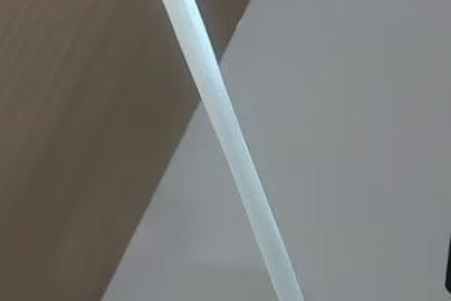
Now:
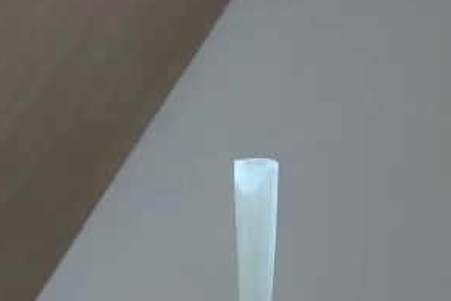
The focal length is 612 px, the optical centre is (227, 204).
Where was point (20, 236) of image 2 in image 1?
[130, 127]
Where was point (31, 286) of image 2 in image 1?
[148, 176]
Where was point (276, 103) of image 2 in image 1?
out of view
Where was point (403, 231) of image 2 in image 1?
out of view
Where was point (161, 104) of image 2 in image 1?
out of view
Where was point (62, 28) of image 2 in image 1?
out of view
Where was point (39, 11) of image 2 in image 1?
out of view
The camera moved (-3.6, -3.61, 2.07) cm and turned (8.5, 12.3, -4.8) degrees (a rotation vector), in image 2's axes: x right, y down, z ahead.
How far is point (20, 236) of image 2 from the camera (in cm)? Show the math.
In image 1: (130, 127)
Lens distortion: small
Corrected for the turn = (130, 127) rotated by (-8.5, -12.3, 4.8) degrees = (-7, 203)
Disparity in y = 203 - 236 = -33 px
Pixels from centre = 203 - 204 = -1 px
Depth = (focal length * move down - pixels from centre * move ahead) / disparity = (612 * (-3.61) - (-1) * 2.07) / (-33) = (-2209.32 - (-2.07)) / (-33) = -2207.25 / (-33) = 66.9 cm
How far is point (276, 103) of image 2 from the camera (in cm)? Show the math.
In image 1: out of view, so can't triangulate
Depth by eye ~ 82.1 cm
